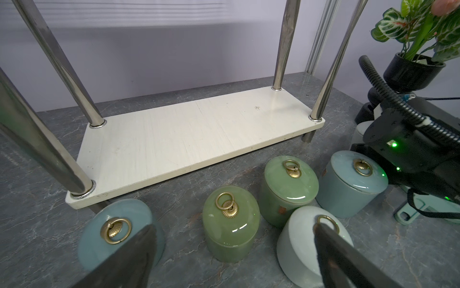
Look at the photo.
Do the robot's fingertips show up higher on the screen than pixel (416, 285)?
yes
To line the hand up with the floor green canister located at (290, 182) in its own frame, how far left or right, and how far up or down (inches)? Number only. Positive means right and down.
3.3, 2.5
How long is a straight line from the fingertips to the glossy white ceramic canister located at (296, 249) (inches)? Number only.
5.4
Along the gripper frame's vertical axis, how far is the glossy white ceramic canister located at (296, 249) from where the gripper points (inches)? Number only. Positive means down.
4.0
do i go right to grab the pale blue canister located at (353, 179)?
yes
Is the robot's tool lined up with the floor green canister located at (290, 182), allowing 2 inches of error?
no
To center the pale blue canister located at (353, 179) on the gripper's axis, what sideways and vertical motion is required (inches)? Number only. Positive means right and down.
7.3, 2.7
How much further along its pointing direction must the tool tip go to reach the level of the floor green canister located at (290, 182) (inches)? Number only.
4.7
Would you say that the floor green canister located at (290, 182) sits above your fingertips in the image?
yes
